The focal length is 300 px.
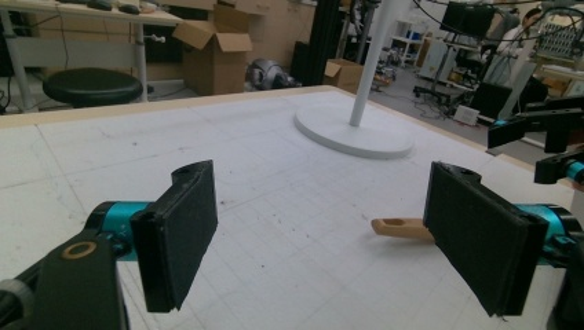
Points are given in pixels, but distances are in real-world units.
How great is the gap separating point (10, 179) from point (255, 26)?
9.470 ft

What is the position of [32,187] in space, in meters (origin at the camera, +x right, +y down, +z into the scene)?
(-0.235, 0.021, 0.268)

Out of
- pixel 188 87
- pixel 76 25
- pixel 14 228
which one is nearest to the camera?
pixel 14 228

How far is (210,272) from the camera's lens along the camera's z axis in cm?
22.2

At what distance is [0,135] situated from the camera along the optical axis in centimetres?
33.0

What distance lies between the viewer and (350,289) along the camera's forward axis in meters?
0.230

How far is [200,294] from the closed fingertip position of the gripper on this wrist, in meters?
0.143

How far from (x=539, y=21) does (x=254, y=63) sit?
10.019 feet

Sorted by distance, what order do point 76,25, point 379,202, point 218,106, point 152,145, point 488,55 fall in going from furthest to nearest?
point 488,55 → point 76,25 → point 218,106 → point 152,145 → point 379,202

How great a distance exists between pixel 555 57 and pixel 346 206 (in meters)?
4.198

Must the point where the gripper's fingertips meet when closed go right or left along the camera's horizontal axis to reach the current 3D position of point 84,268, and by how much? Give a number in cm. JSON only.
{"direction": "left", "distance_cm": 4.9}

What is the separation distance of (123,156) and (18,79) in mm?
1728

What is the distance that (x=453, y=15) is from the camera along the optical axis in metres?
3.255

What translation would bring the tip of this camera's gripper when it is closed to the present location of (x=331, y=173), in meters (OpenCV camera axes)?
(0.040, 0.004, 0.268)

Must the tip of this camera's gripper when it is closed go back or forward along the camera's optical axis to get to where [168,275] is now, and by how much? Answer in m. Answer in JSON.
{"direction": "back", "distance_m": 0.045}

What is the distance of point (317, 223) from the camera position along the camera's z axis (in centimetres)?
29.3

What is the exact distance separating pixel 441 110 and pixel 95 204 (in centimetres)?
354.6

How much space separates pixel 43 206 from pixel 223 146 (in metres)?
0.198

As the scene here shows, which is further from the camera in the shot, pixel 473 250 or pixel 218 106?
pixel 218 106

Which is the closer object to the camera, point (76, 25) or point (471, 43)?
point (76, 25)

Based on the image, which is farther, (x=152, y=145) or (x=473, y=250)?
(x=152, y=145)

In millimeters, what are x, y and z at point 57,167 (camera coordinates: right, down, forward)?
(-236, 2, 298)

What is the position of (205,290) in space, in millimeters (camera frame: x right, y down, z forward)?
(-60, 88, 208)

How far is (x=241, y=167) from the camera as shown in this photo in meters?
0.358

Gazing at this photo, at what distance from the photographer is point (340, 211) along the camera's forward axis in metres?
0.315

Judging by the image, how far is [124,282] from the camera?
20.3 centimetres

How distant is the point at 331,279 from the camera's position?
235 millimetres
